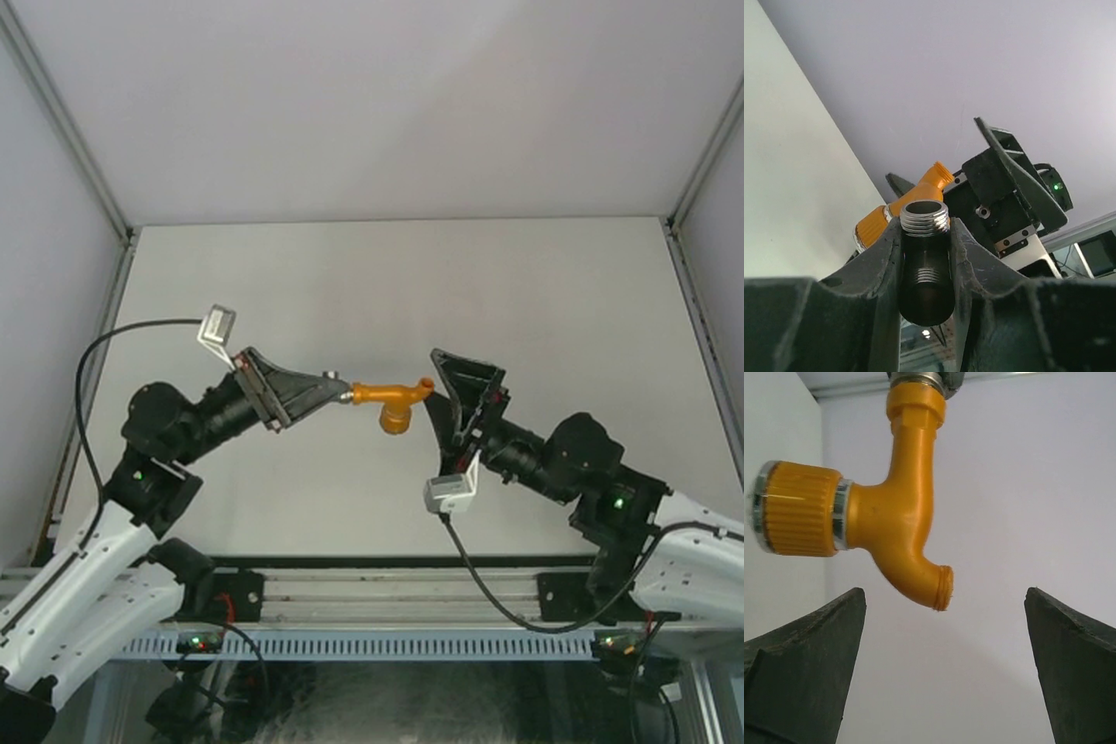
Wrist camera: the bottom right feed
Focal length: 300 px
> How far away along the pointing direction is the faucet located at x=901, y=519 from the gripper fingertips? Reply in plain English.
About 0.6 cm along the axis.
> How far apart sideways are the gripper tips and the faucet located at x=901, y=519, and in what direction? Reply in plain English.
From here, 1.7 cm left.
